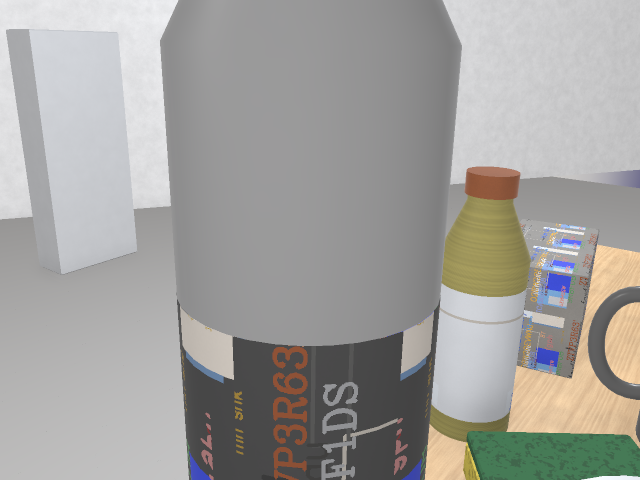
1. In terms of depth, which comes first from the camera: the bottle seen at (480, 308) or the box seen at (555, 294)? Use a full sentence.
Out of the bottle seen at (480, 308) and the box seen at (555, 294), closest to the camera is the bottle.
2. How far back from pixel (429, 387) is pixel (140, 145) along the optical axis? Use a full sentence.
The distance from the camera to pixel (140, 145) exceeds that to pixel (429, 387) by 323.8 cm.
3. hey which is further back, pixel (450, 271) or pixel (626, 269)
Use a full sentence.
Comparing pixel (626, 269) and pixel (450, 271), the more distant object is pixel (626, 269).
4. Which of these two is further from the camera: pixel (505, 257), pixel (417, 233)? Use a full sentence.
Out of pixel (505, 257) and pixel (417, 233), the one further from the camera is pixel (505, 257).
5. Determine whether pixel (416, 126) is located at a distance greater than 30 cm from the camera. Return a boolean.
false
